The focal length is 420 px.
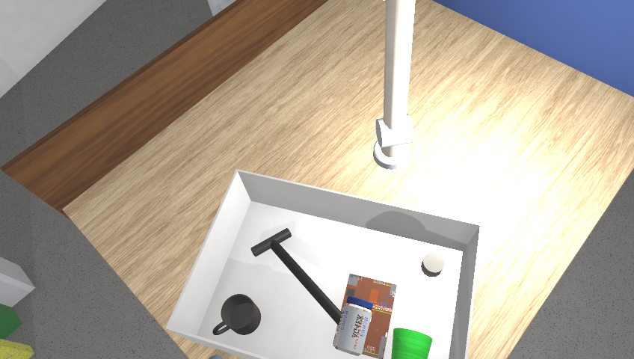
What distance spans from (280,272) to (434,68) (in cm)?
84.3

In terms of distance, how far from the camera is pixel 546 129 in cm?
125.6

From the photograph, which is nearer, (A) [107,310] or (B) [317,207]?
(B) [317,207]

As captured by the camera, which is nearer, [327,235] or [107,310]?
[327,235]

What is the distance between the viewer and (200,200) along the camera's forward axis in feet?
3.999

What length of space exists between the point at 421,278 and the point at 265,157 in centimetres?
56.7

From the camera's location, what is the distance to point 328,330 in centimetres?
101.3

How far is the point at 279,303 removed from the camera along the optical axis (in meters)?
1.053

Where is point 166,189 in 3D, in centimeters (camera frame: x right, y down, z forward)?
(-44.5, 3.0, 124.5)

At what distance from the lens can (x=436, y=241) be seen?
1.082 metres

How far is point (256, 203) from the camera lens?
47.11 inches

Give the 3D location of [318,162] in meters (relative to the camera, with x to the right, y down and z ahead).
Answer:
(0.003, -0.050, 1.254)

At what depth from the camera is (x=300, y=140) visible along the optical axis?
129.9 cm

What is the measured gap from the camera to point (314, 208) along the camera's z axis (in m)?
1.119

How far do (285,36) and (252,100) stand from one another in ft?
1.025

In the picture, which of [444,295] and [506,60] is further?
[506,60]

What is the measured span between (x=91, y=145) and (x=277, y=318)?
710mm
